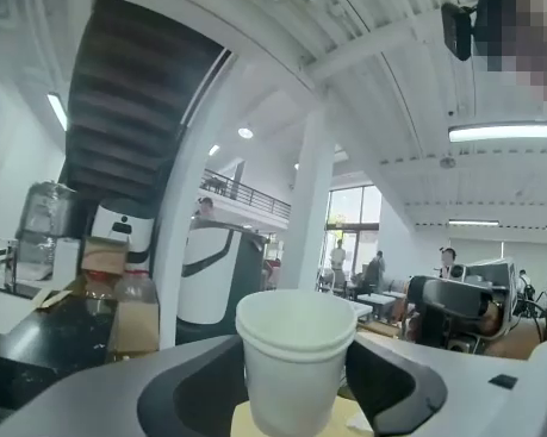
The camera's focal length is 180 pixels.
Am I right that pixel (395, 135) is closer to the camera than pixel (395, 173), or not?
Yep
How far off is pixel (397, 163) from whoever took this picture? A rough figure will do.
2.4 m
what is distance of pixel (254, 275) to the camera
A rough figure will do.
1.5 m
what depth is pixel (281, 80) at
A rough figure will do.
1.4 m
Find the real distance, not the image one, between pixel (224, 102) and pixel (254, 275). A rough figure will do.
1.3 m
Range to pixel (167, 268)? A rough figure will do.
0.9 m
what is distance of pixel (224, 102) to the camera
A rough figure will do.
1.2 m
